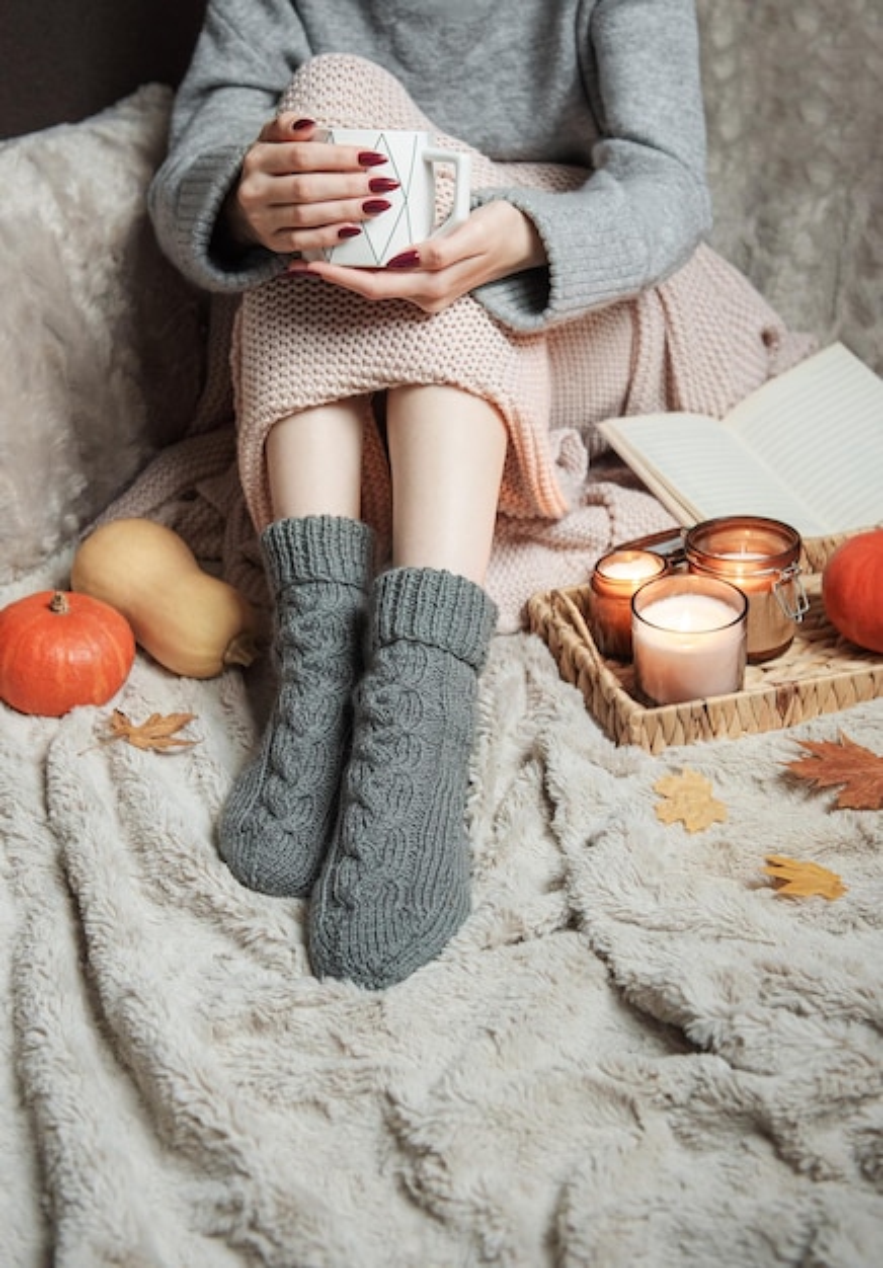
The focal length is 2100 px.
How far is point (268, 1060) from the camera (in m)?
1.198
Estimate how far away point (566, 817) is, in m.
1.336
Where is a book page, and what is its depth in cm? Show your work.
Position in the image: (705, 470)
Edge pixels: (600, 424), (825, 527)
Size in the image = sqrt((825 - 600)^2 + (527 - 424)^2) = 247 px
Actual size ≈ 19.0 cm
Depth = focal length * actual size / size in the image = 2100 * 19.0 / 247 = 161.5 cm
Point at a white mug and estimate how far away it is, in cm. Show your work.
Position in the image: (402, 199)
Edge pixels: (359, 268), (430, 136)
Size in the image = sqrt((430 - 359)^2 + (268 - 136)^2) = 150 px
Actual size ≈ 9.6 cm
Depth = focal length * actual size / size in the image = 2100 * 9.6 / 150 = 134.4 cm
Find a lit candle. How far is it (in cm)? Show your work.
Position in the image: (754, 574)
Edge pixels: (721, 517), (790, 643)
Size in the image = sqrt((790 - 721)^2 + (643 - 517)^2) = 144 px
Actual size ≈ 9.9 cm
Depth = focal length * actual size / size in the image = 2100 * 9.9 / 144 = 144.4 cm
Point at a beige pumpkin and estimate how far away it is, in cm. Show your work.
Position in the image: (167, 598)
Edge pixels: (88, 537), (250, 663)
Size in the image = sqrt((250 - 88)^2 + (663 - 537)^2) = 205 px
Actual size ≈ 15.1 cm
Depth = focal length * actual size / size in the image = 2100 * 15.1 / 205 = 154.7 cm
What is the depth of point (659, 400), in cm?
169.0
